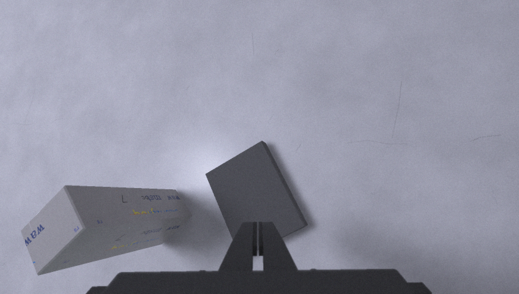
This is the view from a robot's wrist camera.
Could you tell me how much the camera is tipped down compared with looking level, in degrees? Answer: 69
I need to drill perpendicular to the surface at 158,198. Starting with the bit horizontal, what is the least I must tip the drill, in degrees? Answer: 0
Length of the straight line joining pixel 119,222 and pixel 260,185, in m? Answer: 0.096
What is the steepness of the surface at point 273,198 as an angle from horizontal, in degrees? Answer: 0
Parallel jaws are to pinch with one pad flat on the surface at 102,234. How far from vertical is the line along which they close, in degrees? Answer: 90
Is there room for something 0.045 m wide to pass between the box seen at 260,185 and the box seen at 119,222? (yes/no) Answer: no
